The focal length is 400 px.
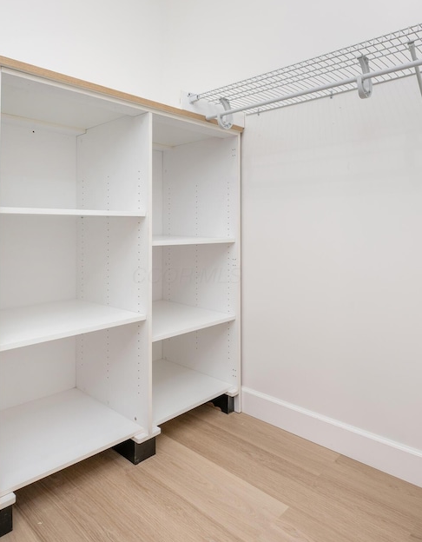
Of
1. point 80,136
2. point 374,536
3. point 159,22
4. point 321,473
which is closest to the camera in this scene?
point 374,536

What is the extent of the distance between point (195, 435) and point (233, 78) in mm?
1758

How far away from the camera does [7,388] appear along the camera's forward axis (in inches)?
67.6

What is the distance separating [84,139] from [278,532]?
174 cm

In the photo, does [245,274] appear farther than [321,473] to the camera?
Yes

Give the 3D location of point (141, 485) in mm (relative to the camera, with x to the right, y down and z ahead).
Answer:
(-261, 796, 1457)

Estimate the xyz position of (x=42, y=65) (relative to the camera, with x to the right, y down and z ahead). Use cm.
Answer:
(-76, -92, 175)

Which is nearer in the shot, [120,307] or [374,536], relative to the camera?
[374,536]

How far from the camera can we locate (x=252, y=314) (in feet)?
6.64

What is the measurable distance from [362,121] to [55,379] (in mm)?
1768

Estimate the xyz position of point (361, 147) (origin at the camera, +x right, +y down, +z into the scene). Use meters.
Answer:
(0.59, -0.49, 1.61)

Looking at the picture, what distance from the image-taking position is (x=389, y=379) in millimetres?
1586

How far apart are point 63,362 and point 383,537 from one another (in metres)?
1.46

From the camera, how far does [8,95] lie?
1359mm

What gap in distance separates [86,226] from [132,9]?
4.18 feet

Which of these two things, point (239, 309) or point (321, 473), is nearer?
point (321, 473)

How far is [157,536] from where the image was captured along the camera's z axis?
1.22m

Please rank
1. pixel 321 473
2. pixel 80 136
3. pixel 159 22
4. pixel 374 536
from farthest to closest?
pixel 159 22 → pixel 80 136 → pixel 321 473 → pixel 374 536

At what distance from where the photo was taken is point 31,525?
1230 mm

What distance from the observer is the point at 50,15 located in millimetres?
1784

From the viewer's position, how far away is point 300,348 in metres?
1.85

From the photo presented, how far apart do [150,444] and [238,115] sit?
155cm

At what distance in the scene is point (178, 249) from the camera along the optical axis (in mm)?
2283
